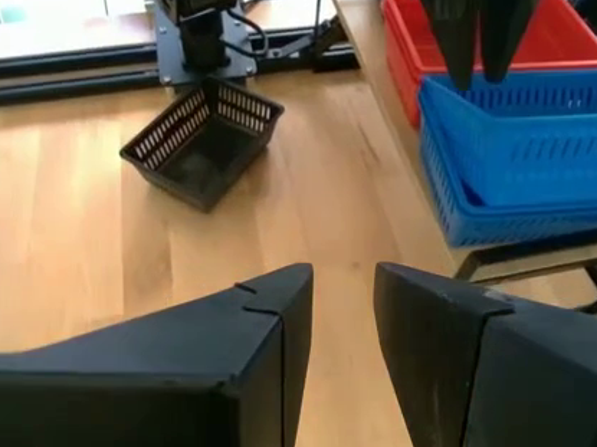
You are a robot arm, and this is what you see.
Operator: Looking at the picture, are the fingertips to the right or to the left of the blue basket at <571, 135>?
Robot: left
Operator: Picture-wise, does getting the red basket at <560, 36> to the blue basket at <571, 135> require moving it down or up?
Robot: down
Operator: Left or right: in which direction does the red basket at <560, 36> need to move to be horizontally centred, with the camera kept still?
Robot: left
